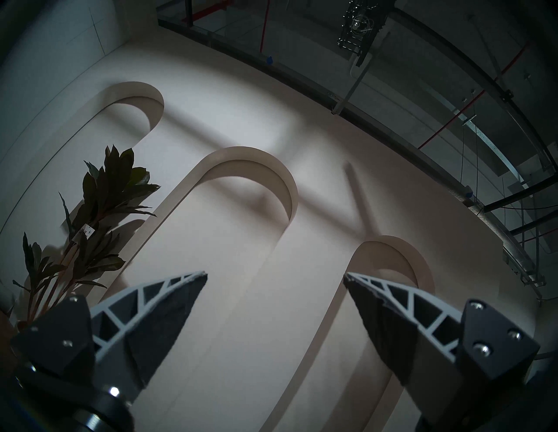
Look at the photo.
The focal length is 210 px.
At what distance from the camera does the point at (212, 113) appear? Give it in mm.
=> Roughly 1672 mm.
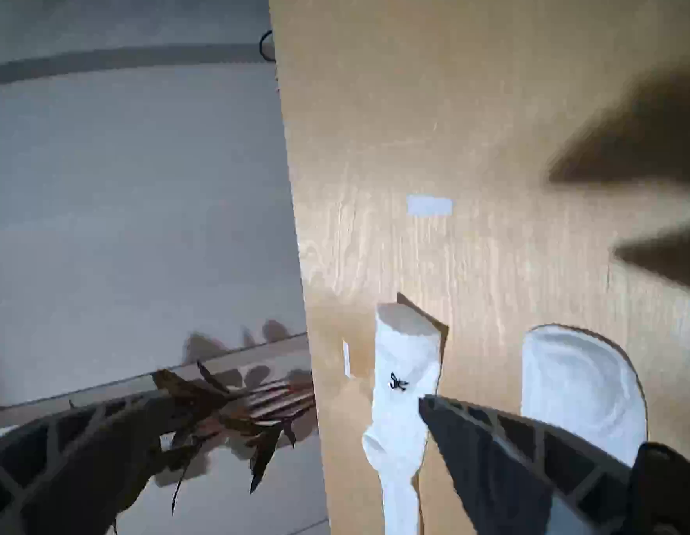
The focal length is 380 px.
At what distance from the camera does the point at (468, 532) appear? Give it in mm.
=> Roughly 290 mm.
